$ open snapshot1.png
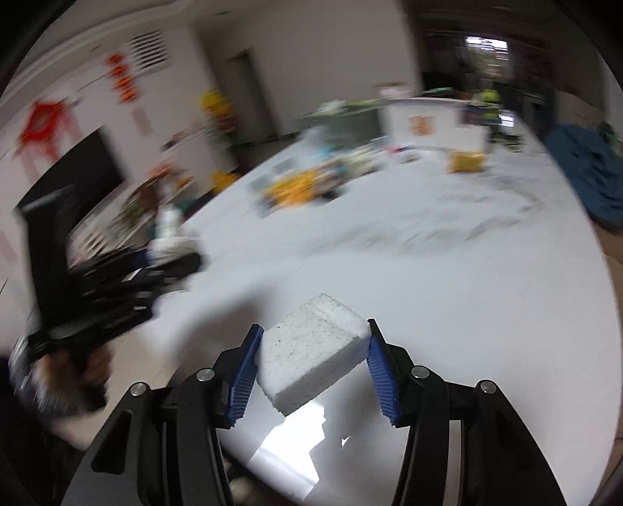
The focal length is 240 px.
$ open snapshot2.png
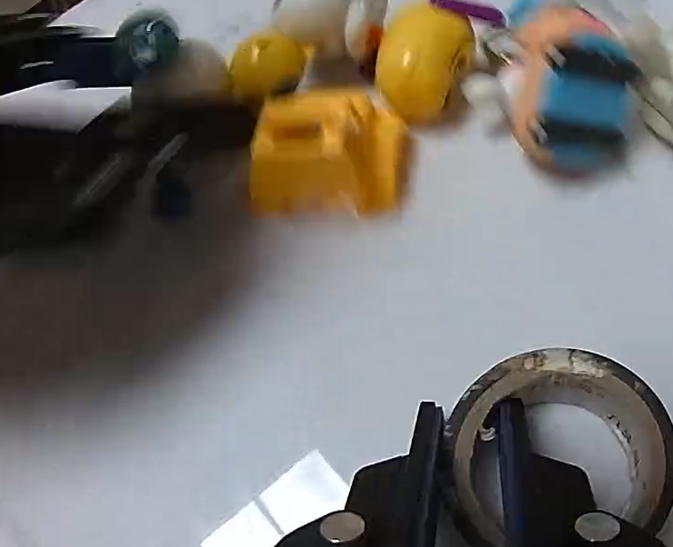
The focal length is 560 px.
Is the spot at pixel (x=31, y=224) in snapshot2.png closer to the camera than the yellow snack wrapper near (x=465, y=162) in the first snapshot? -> yes
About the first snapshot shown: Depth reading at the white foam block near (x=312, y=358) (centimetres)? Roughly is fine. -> 9 cm
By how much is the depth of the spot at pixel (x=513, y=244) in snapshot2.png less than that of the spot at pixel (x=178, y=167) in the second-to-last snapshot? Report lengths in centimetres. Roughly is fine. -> 207 cm
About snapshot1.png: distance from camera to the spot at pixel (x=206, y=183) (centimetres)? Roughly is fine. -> 256 cm
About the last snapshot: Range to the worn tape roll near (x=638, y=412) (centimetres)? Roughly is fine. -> 11 cm
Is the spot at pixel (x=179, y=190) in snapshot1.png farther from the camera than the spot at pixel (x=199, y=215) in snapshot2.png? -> yes
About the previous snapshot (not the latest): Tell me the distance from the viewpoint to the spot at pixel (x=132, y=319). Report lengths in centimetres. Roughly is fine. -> 12 cm
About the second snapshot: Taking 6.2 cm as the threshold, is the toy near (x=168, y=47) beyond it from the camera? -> yes
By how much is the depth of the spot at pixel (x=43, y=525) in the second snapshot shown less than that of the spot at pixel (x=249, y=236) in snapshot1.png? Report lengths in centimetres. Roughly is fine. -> 23 cm
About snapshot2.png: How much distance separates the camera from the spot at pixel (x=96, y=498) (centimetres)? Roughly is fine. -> 14 cm
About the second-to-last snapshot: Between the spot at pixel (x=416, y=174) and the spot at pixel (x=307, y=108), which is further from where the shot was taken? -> the spot at pixel (x=307, y=108)
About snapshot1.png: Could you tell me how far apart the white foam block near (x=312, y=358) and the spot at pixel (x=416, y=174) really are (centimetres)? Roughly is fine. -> 39 cm
